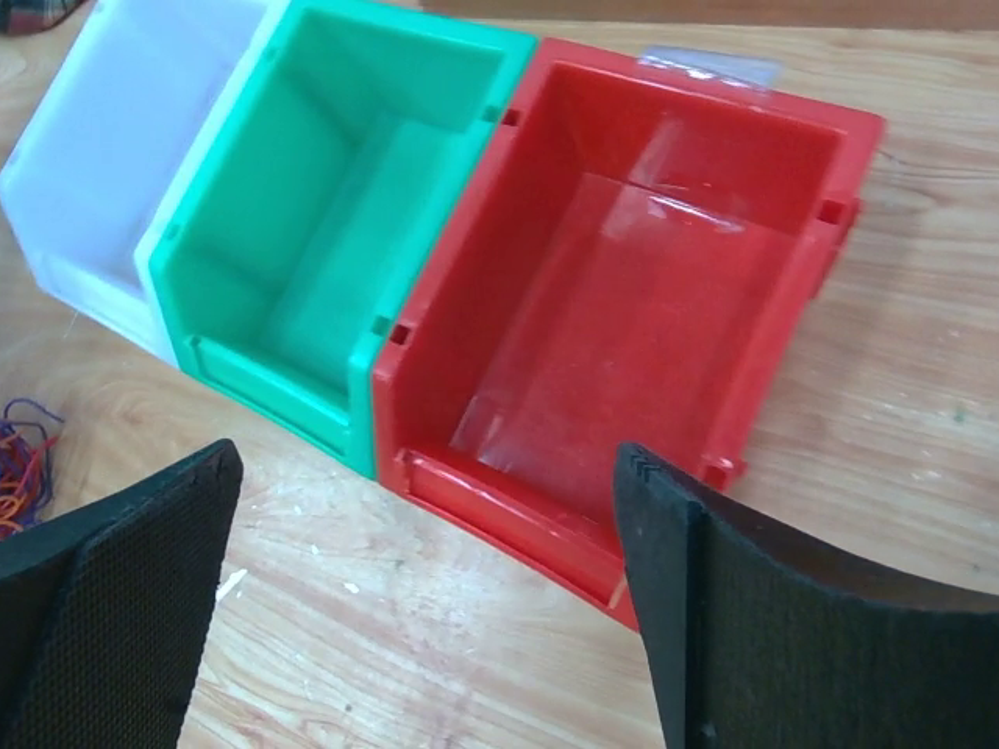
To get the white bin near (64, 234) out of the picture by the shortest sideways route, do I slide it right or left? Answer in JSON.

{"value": "left"}

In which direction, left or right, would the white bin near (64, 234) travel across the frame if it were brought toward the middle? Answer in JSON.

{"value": "right"}

